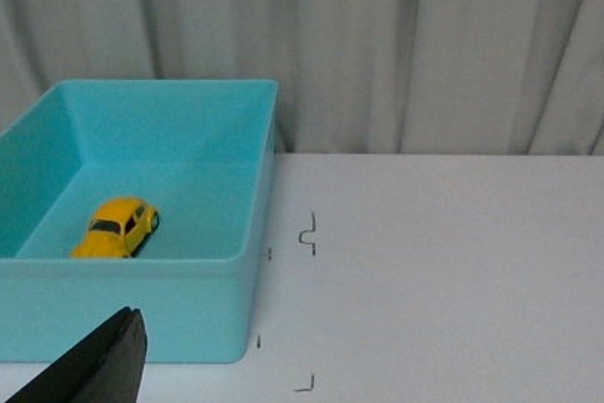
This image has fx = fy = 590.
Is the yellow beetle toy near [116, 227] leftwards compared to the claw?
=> yes
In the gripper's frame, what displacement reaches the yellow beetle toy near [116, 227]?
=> 17.8 cm to the left, 20.4 cm down and 33.1 cm forward
